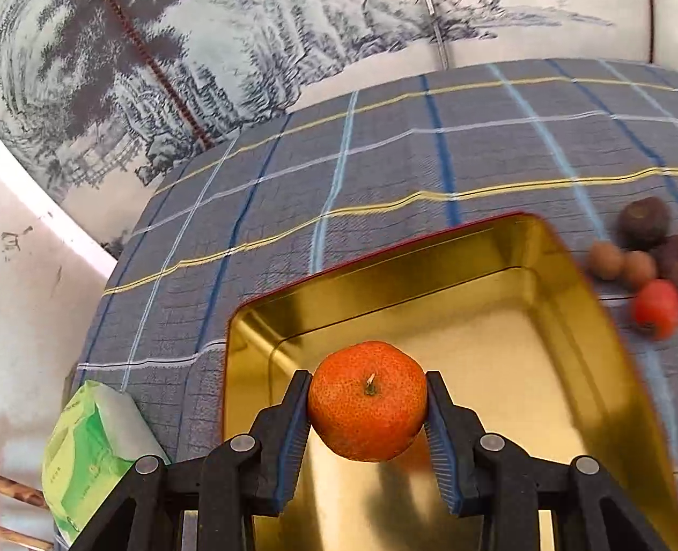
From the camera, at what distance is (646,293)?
0.116 metres

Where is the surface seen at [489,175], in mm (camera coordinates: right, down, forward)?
(119, -83, 238)

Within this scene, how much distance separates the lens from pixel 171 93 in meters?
0.509

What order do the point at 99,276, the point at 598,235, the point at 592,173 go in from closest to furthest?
1. the point at 598,235
2. the point at 592,173
3. the point at 99,276

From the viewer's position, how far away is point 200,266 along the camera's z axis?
0.308 metres

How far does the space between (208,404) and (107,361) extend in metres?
0.203

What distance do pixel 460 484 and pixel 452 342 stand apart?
0.392 feet

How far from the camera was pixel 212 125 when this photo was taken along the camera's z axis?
0.584 meters

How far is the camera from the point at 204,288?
282 millimetres

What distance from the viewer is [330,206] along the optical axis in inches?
10.90

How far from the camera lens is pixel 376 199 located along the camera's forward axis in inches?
10.32

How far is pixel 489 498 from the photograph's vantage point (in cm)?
5.5

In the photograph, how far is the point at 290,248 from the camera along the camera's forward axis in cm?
26.6

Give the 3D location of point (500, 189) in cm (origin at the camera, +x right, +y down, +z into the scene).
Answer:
(12.1, -6.7, 22.5)

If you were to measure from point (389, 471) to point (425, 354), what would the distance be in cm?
6.7

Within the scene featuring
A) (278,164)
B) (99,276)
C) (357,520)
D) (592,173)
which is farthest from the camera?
(99,276)

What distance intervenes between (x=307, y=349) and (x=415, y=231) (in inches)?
4.29

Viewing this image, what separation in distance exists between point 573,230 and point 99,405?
355 mm

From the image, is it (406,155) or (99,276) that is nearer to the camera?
(406,155)

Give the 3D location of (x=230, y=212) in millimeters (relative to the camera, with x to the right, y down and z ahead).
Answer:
(-119, -69, 346)

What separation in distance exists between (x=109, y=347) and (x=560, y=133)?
20.35 inches

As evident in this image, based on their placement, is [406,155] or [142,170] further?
[142,170]

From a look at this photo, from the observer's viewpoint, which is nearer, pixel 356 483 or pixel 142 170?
pixel 356 483
